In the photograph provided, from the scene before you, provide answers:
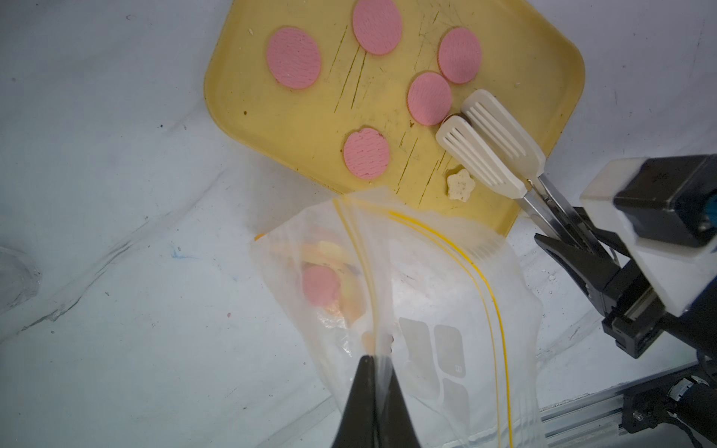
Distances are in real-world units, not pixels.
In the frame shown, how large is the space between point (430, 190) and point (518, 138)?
85mm

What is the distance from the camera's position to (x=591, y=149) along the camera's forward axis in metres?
0.28

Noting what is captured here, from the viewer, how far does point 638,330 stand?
16.2cm

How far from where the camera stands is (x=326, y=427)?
0.29 metres

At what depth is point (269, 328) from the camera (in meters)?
0.25

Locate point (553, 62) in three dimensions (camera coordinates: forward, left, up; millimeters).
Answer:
(247, -185, 149)

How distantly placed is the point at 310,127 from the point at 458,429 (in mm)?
383

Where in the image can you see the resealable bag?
[427,279]

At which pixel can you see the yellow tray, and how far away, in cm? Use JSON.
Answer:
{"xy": [248, 97], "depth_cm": 20.2}

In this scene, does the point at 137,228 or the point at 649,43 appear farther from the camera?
the point at 649,43

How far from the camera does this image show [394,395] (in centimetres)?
7.3

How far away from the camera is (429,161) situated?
24.4cm

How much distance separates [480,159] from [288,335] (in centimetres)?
24.2

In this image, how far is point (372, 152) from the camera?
0.751ft

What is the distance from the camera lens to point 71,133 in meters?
0.19

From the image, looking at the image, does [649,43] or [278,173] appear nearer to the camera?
[278,173]

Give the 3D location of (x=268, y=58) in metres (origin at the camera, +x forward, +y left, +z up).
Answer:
(0.198, 0.077, 0.122)

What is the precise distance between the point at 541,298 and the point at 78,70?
48.2 centimetres
